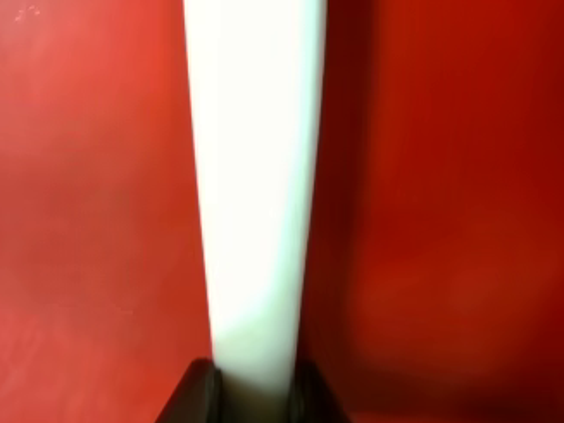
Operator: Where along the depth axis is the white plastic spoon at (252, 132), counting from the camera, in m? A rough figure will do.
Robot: 0.08 m
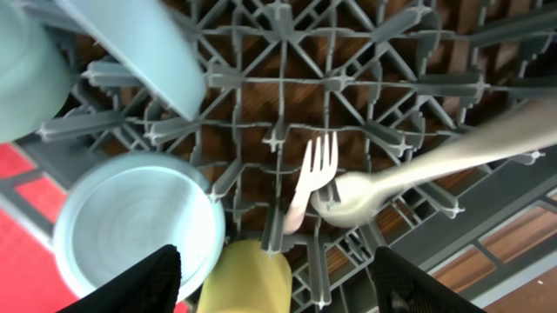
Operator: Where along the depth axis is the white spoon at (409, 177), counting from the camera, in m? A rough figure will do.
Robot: 0.23 m
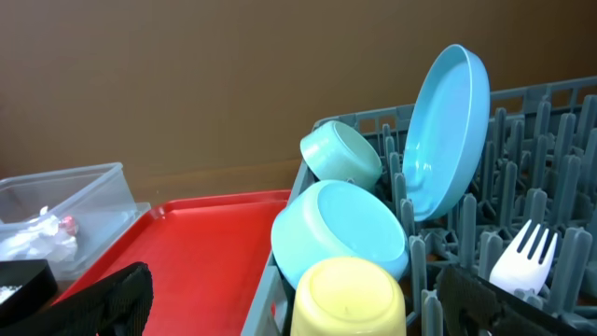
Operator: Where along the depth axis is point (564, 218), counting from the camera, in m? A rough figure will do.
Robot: 0.31 m
